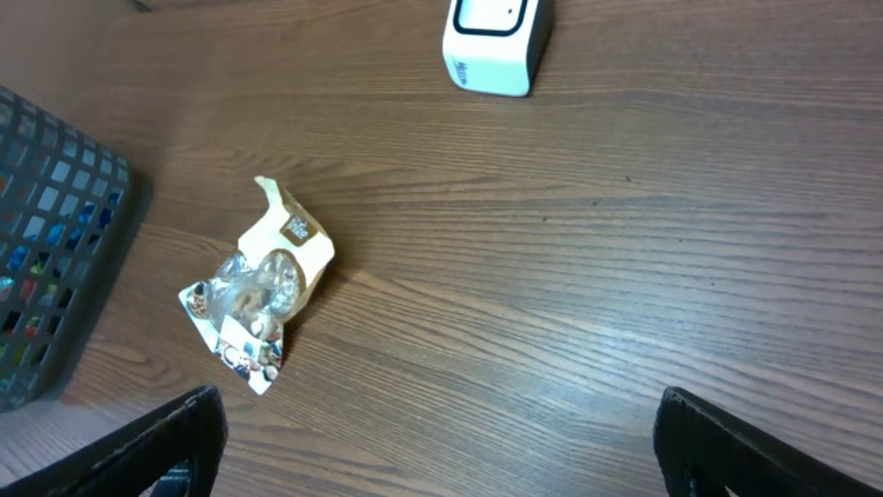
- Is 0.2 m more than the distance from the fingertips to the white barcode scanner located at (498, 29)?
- No
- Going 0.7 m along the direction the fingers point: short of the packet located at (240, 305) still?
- No
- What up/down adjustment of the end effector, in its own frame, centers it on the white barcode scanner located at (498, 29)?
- Shift 0.083 m up.
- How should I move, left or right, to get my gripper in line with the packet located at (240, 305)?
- Left, no doubt.
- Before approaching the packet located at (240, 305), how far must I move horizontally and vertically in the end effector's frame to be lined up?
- Move 0.207 m left and 0.178 m down.
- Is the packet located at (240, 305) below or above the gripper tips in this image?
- The packet located at (240, 305) appears above the gripper tips in the image.
